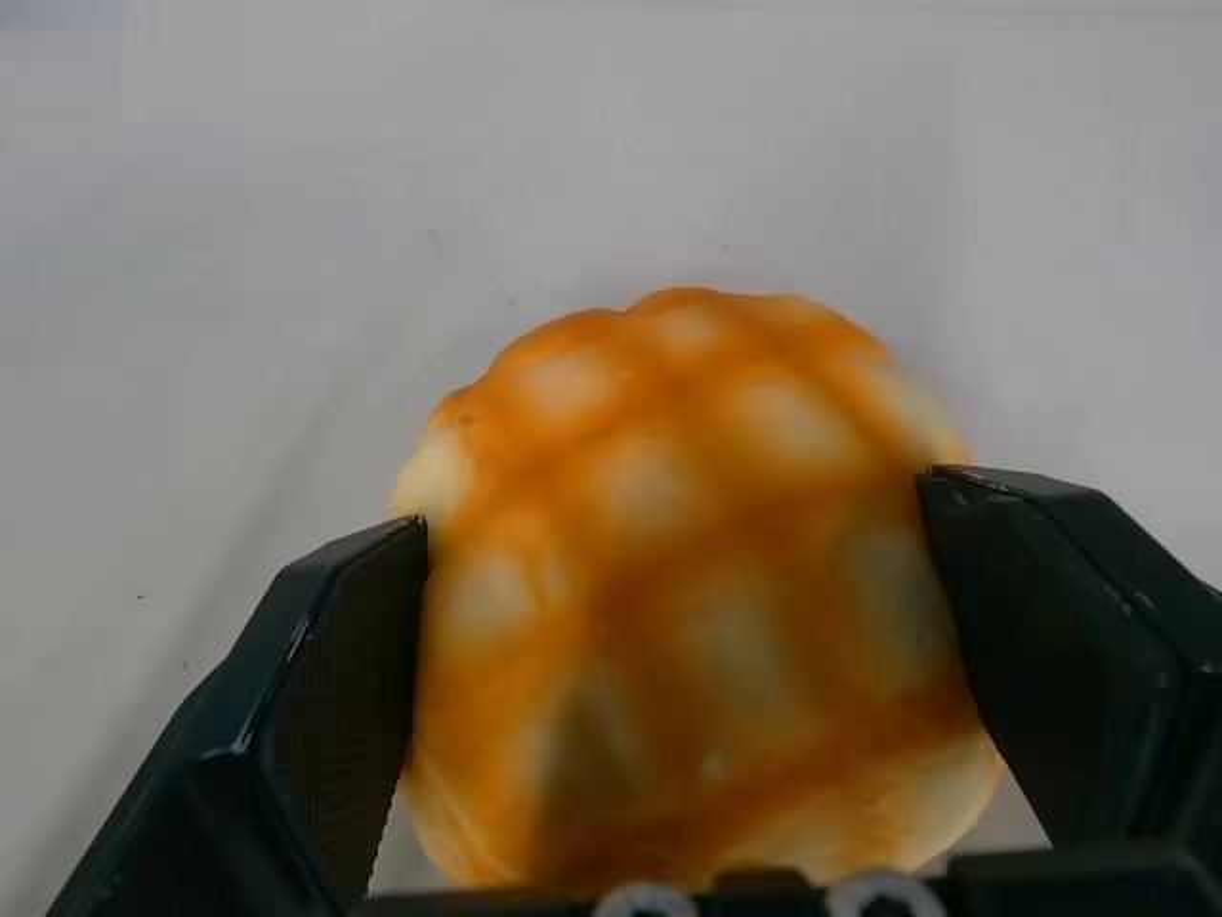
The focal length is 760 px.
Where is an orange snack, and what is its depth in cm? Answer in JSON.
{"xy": [690, 654], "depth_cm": 7.3}
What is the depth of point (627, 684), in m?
0.072
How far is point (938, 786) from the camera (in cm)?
7.9
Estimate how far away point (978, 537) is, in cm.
7.8
